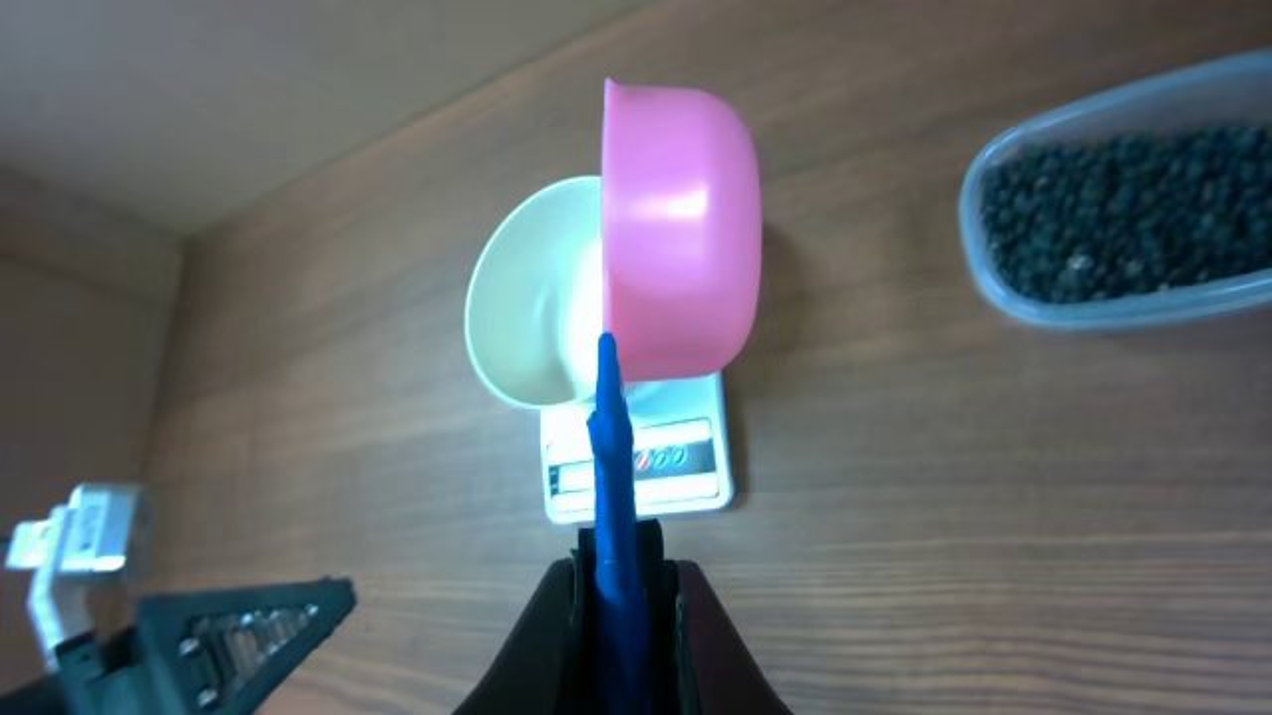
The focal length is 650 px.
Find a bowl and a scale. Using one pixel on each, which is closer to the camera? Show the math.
Bowl: at (682, 231), depth ≈ 13.0 cm
Scale: at (682, 473), depth ≈ 45.3 cm
Depths: 13.0 < 45.3
Answer: bowl
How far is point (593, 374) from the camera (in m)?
0.494
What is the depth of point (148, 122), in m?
0.742
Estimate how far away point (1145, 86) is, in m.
0.318
